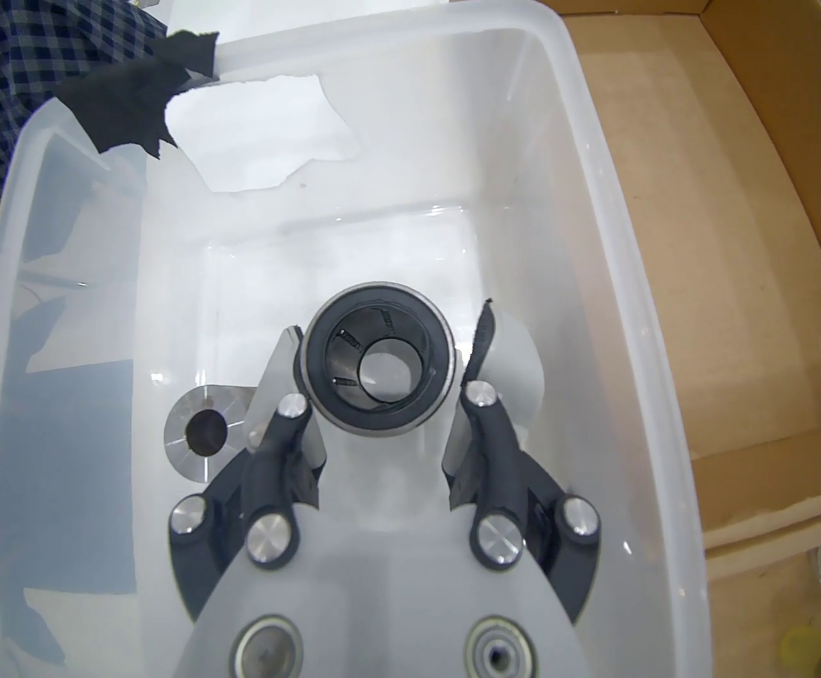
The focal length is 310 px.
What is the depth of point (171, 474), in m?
0.168
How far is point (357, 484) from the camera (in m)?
0.162
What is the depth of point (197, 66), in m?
0.099
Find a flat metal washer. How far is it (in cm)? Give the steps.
Location: (206, 433)
Opposite edges: (196, 481), (213, 384)
Apparent size = sqrt((213 - 196)^2 + (481 - 384)^2) = 98 px
Real size: about 3.9 cm
Distance from the camera = focal length * real size / apparent size = 310 * 3.9 / 98 = 12.3 cm
